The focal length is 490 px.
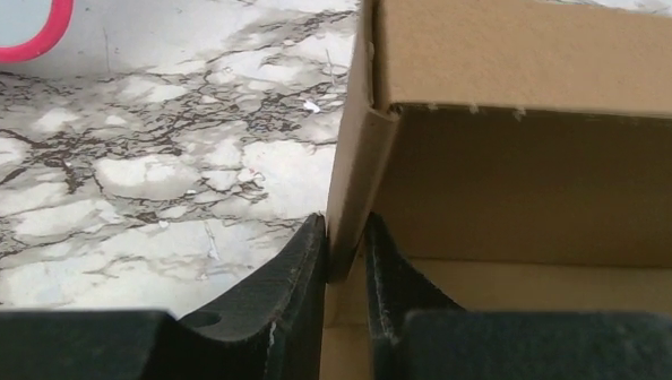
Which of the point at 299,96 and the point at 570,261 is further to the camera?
the point at 299,96

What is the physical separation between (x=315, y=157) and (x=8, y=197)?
12.0cm

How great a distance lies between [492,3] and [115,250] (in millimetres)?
160

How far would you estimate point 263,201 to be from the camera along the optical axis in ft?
0.692

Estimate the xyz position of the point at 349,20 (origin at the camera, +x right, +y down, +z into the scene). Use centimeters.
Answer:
(0.8, -10.1, 28.8)

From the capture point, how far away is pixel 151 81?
0.769 ft

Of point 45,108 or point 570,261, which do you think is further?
point 45,108

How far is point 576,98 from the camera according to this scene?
8.0 centimetres

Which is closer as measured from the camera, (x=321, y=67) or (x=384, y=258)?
(x=384, y=258)

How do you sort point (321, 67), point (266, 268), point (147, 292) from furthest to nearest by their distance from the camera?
point (321, 67)
point (147, 292)
point (266, 268)

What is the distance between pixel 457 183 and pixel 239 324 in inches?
3.76

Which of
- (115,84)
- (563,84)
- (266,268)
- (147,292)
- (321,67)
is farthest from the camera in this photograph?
(321,67)

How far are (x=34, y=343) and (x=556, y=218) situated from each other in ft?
0.528

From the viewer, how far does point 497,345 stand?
1.28 inches

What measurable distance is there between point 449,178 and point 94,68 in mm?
178

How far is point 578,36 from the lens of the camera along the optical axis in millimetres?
85

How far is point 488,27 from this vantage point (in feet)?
0.274

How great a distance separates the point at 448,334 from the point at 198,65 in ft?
0.778

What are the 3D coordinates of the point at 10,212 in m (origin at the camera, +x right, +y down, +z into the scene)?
(-0.120, 0.008, 0.189)

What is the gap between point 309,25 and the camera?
279 millimetres

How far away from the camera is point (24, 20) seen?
18.6 centimetres

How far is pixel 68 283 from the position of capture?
179 mm

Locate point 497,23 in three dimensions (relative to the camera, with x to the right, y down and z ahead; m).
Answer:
(0.029, -0.030, 0.085)
